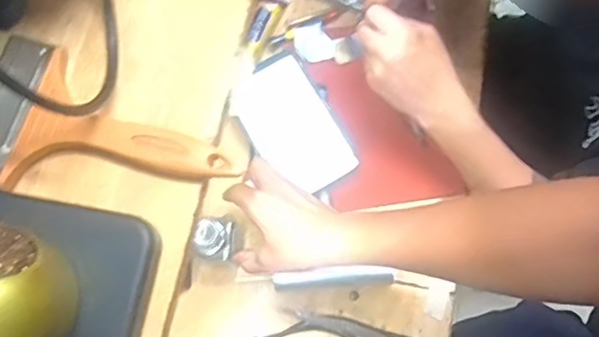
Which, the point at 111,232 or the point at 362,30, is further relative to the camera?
the point at 362,30

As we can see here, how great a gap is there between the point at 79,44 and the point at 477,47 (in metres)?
0.56

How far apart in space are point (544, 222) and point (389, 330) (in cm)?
32.6

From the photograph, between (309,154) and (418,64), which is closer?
(418,64)

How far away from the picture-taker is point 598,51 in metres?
0.63

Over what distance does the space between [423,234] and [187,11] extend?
0.24m

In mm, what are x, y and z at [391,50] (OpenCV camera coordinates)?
(93, -119, 564)

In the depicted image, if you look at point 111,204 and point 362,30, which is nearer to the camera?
point 111,204

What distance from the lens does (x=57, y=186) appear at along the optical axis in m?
0.31

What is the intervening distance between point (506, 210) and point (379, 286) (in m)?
0.30

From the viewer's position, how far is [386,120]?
69.7 cm

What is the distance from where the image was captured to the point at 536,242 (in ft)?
1.27

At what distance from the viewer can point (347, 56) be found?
0.74 meters

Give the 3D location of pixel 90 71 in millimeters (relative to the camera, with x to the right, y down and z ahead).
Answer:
(-125, -58, 338)

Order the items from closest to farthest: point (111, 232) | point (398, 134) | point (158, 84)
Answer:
point (111, 232), point (158, 84), point (398, 134)

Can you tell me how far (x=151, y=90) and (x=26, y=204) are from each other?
9.2 centimetres

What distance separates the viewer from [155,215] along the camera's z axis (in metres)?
0.31

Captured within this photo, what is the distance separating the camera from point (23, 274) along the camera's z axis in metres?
0.24

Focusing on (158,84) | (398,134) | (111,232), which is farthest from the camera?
(398,134)

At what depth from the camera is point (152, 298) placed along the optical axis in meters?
0.30

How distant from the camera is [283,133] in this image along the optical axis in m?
0.71

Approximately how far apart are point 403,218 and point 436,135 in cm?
18.5

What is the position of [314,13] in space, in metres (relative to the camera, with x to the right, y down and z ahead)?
(0.020, -0.209, 0.758)
